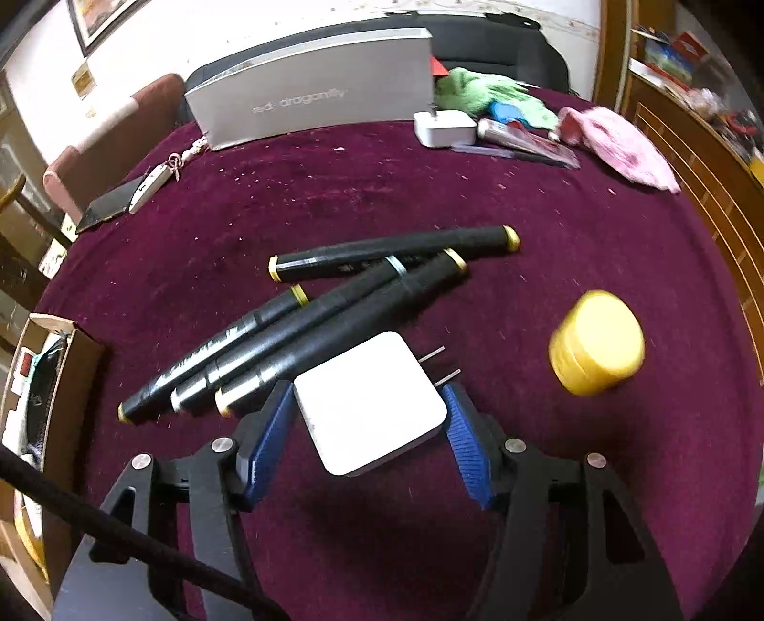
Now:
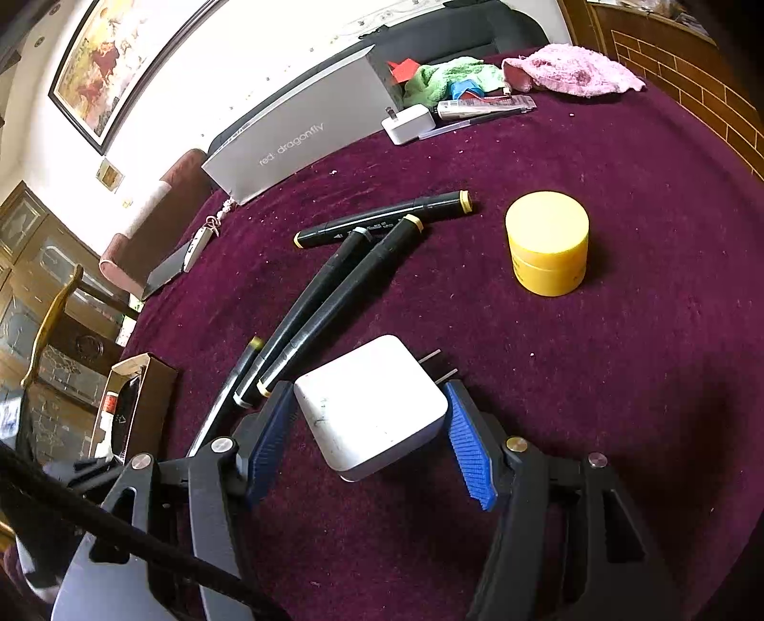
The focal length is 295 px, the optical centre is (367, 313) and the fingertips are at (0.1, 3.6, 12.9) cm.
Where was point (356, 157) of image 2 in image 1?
[371, 141]
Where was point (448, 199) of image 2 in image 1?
[492, 240]
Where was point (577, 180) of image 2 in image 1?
[610, 268]
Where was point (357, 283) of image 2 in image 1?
[378, 313]
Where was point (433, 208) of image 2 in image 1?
[476, 247]
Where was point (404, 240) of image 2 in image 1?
[443, 279]
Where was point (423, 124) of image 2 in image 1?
[463, 137]
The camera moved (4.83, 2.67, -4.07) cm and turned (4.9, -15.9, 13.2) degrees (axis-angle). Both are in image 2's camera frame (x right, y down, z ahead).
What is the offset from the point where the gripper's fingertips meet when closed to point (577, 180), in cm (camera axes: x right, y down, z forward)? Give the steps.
In image 1: (610, 268)
Lens distortion: too large to triangulate
Estimated depth ≈ 13.5 cm
Right of the camera ≈ 13.2 cm
Down from the camera ≈ -8.3 cm
From the fingertips = (right, down, depth) - fingertips = (13.2, -8.3, 13.5) - (0.1, 3.6, 12.9) = (13.1, -11.9, 0.6) cm
Between the fingers? no
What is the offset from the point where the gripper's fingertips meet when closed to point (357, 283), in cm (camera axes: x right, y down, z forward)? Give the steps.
In image 1: (378, 313)
Lens distortion: small
Corrected for the turn = (378, 313) rotated by (-4.9, 15.9, -13.2) degrees = (465, 326)
Shift in x = 465 - 357 = 108 px
Pixels from centre = 465 - 367 = 98 px
Depth = (focal length × move right - pixels from centre × move ahead) / shift = (295 × 4.83 - 98 × (-4.07)) / 108 = (1424.85 - (-398.86)) / 108 = 1823.71 / 108 = 16.9 cm
Right of the camera = (x - centre x) × depth / focal length = (357 - 367) × 16.9 / 295 = -0.6 cm
Down from the camera = (y - centre y) × depth / focal length = (283 - 313) × 16.9 / 295 = -1.7 cm
From the fingertips = (right, down, depth) - fingertips = (-0.6, -1.7, 16.9) - (0.1, 3.6, 12.9) = (-0.7, -5.3, 4.0) cm
Between the fingers? no
